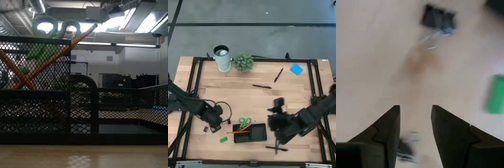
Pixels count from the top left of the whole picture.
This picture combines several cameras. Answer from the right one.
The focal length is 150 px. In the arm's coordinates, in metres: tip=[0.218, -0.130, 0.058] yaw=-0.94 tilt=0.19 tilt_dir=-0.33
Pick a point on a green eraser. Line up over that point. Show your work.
Green eraser: at (499, 93)
Where the gripper would land: (398, 88)
Offset right in the picture ≈ 0.132 m
Offset up in the picture ≈ -0.012 m
Picture right, in the arm's axes = (cos(yaw), sin(yaw)) = (cos(-0.94), sin(-0.94)) = (0.590, -0.808)
Picture up, in the arm's axes = (-sin(yaw), cos(yaw)) = (0.808, 0.590)
Move = offset right × picture right + offset up × picture up = 0.132 × (0.590, -0.808) + (-0.012) × (0.808, 0.590) = (0.068, -0.114) m
New position = tip + move = (0.218, -0.130) + (0.068, -0.114) = (0.286, -0.244) m
Length of the move = √(0.068² + (-0.114)²) = 0.133 m
Lined up before the move (within 0.02 m)? 0.133 ≥ 0.02, so no
